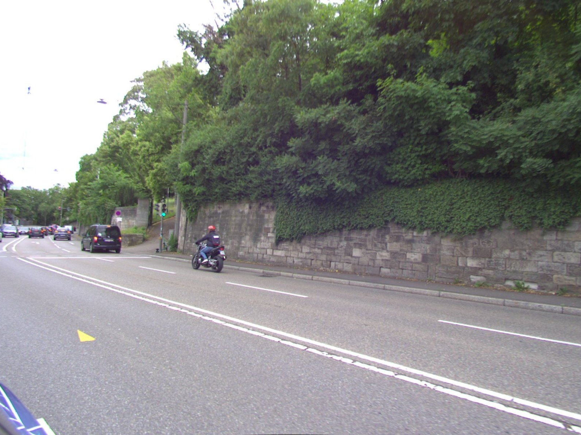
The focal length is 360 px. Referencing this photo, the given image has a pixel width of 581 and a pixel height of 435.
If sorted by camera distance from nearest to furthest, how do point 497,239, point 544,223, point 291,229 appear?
point 544,223
point 497,239
point 291,229

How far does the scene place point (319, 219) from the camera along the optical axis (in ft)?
45.6

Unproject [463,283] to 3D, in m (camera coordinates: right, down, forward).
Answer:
(4.71, 1.74, 9.83)

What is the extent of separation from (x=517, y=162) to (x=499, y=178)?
80 cm

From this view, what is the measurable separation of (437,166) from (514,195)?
2.15 m

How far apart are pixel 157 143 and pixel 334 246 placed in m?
24.4

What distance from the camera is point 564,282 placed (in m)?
8.74

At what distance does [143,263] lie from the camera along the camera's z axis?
15283 millimetres

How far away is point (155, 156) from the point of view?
105ft

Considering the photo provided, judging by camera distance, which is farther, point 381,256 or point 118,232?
point 118,232

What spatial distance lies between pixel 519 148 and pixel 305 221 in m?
7.78

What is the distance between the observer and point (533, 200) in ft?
30.2

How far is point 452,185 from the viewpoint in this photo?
1051 cm

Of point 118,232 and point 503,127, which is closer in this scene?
point 503,127

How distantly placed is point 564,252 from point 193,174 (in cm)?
1707

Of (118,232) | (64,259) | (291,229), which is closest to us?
(291,229)

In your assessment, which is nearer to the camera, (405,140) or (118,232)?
(405,140)

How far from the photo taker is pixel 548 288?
29.1 ft

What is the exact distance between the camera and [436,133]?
35.1 feet

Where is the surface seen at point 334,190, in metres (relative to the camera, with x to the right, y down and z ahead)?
(1.58, -0.96, 13.04)

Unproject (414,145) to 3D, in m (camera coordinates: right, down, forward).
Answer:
(3.74, -2.13, 10.94)

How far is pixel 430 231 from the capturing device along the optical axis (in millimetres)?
11073

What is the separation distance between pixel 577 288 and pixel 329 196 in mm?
7746
